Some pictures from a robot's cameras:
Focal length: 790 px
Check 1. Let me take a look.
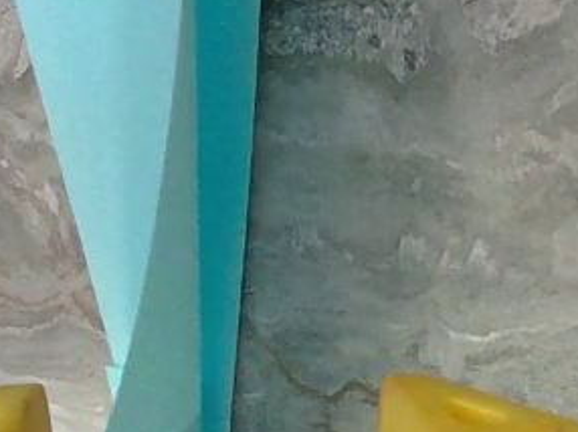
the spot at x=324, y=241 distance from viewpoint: 14.4 cm.
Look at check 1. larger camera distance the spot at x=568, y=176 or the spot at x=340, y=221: The spot at x=340, y=221.
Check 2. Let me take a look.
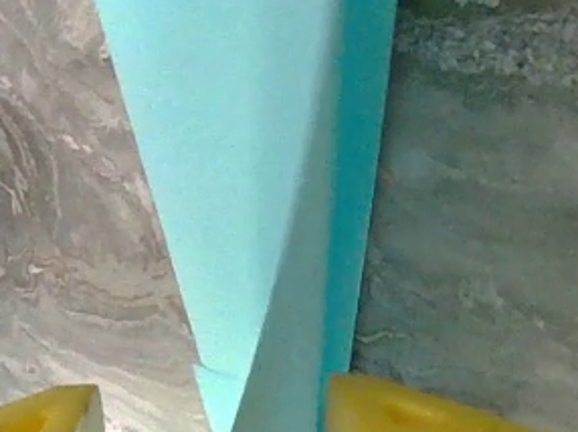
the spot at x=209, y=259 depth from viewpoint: 17.1 cm.
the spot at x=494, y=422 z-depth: 8.3 cm.
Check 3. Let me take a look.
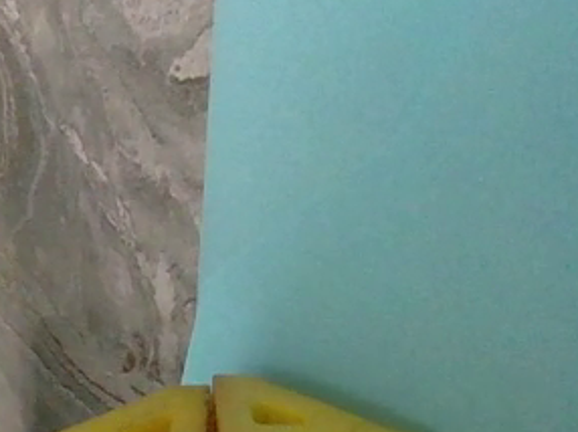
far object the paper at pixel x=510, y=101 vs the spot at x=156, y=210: The spot at x=156, y=210.
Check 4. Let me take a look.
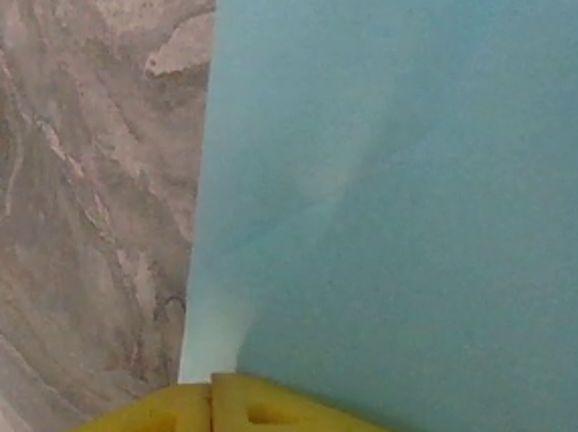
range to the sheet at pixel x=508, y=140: 6.8 cm.
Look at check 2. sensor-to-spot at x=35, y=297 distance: 25.8 cm.
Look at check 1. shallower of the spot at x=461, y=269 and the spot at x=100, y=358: The spot at x=461, y=269.
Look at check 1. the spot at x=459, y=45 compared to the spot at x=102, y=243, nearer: The spot at x=459, y=45.
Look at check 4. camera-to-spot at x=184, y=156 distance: 10.1 cm.
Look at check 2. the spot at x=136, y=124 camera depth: 17.2 cm.
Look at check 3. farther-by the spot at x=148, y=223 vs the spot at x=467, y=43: 5.0 cm.
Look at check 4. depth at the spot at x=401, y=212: 7.8 cm.
